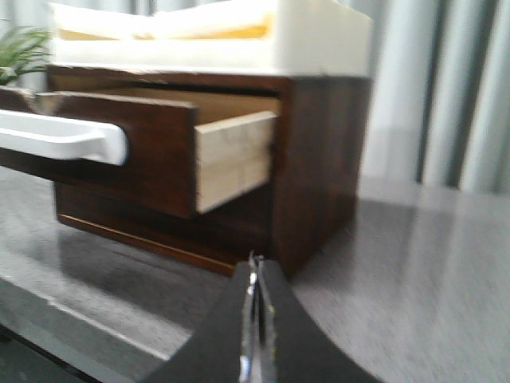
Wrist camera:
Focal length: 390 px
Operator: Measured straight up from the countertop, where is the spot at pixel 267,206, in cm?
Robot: ~9 cm
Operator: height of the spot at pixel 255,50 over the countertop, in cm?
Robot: ~23 cm
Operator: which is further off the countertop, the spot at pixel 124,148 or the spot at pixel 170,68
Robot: The spot at pixel 170,68
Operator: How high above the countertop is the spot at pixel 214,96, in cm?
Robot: ~19 cm
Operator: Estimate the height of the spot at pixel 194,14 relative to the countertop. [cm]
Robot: ~26 cm
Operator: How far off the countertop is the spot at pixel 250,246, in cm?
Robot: ~5 cm
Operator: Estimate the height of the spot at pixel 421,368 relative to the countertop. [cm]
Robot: ~0 cm
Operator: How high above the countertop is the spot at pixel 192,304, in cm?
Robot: ~0 cm
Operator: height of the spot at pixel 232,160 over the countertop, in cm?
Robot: ~14 cm
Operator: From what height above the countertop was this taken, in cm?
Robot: ~21 cm
